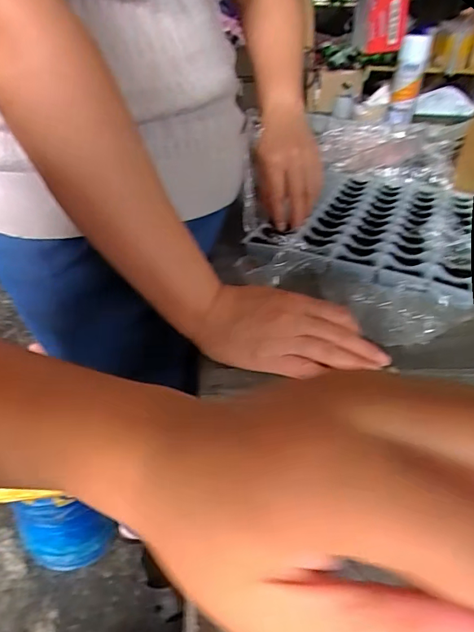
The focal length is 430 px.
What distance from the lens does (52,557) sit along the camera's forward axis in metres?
0.898

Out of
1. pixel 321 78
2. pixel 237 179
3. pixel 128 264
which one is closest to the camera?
pixel 128 264

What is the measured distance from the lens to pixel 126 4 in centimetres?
33.5

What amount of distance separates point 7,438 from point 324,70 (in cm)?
257.3

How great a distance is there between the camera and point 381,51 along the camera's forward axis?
7.162 feet

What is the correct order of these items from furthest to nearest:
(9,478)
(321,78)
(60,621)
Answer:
(321,78) → (60,621) → (9,478)

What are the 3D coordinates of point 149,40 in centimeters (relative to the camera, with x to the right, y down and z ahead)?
(-6.9, -21.9, 34.4)

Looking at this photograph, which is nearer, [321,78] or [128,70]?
[128,70]

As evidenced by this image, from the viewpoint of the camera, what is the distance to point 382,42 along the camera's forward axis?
2.155 meters

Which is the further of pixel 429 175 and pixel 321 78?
pixel 321 78

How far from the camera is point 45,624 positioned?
0.846 meters

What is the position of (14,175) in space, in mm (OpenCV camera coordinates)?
(-190, -120, 370)

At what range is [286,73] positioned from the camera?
51.3 centimetres

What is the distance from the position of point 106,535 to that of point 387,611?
98.4cm

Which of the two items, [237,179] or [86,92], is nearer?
[86,92]

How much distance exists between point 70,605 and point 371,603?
3.286ft

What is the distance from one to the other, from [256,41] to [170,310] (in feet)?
1.306

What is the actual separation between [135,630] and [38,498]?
1.076ft

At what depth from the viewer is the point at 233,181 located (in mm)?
460

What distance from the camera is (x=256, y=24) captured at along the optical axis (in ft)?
1.754

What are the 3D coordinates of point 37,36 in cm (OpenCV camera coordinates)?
(-11.4, -15.9, 24.6)

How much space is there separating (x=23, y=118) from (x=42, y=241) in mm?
156

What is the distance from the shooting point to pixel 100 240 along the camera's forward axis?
30.9 centimetres
